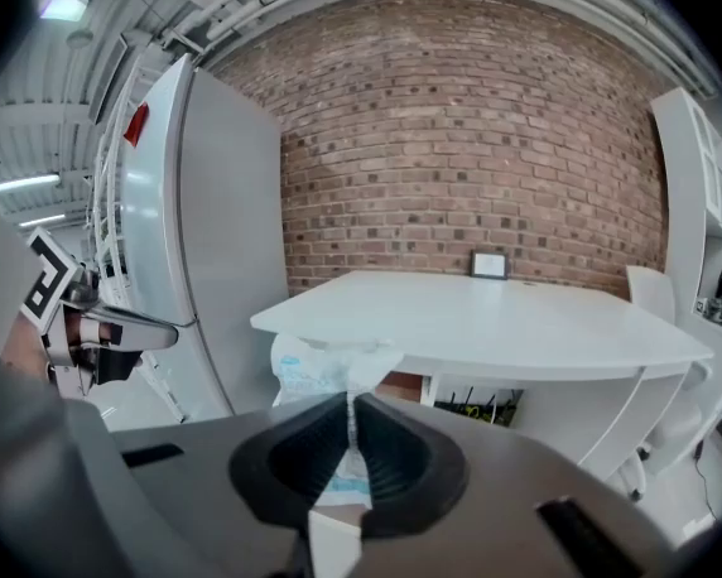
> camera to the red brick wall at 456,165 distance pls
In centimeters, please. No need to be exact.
66 centimeters, roughly.
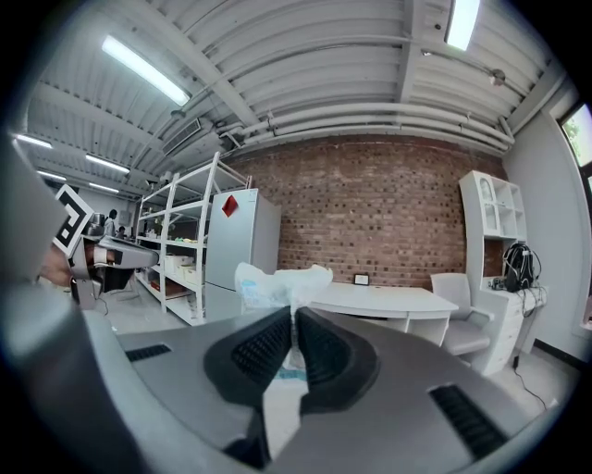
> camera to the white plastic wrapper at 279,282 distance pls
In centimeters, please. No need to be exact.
12 centimeters, roughly.
